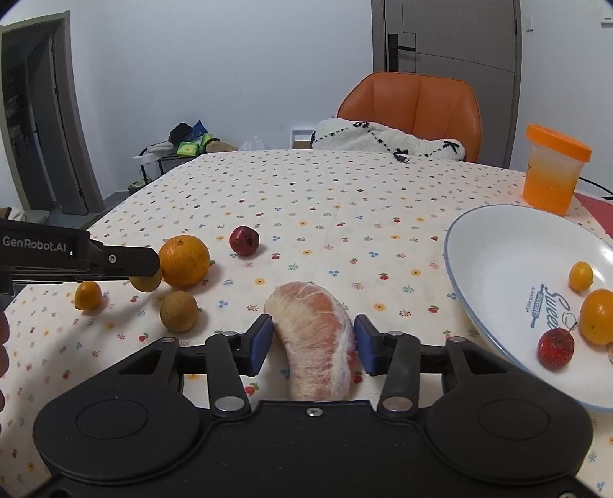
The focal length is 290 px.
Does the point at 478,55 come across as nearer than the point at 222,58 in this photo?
Yes

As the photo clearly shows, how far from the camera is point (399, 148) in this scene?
75.2cm

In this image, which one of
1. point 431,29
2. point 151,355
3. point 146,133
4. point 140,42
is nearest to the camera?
point 151,355

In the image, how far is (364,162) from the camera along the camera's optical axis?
42.2 cm

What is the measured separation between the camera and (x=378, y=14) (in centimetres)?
111.3

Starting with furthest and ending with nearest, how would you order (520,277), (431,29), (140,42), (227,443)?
(140,42) > (431,29) > (520,277) > (227,443)

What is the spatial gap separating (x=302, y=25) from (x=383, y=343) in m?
1.74

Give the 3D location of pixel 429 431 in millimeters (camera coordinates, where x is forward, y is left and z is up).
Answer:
(46, -23, -36)

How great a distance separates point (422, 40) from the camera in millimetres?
1152

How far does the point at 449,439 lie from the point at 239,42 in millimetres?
1907

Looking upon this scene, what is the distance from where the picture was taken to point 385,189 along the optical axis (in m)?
0.34

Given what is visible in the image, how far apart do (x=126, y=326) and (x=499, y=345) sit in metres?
0.23

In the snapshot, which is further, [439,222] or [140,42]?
[140,42]

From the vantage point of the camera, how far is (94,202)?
2086 millimetres

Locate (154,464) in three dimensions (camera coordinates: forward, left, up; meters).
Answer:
(0.034, 0.028, -0.037)

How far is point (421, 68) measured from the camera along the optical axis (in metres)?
1.25

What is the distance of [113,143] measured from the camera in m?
1.90

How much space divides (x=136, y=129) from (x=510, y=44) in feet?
8.70

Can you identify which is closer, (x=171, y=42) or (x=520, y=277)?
(x=520, y=277)

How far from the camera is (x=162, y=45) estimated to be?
137.4cm

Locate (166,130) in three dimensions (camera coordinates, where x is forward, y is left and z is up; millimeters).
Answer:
(1767, 1096, 907)

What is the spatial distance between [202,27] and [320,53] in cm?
81.4

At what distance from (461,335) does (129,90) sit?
2.48 m
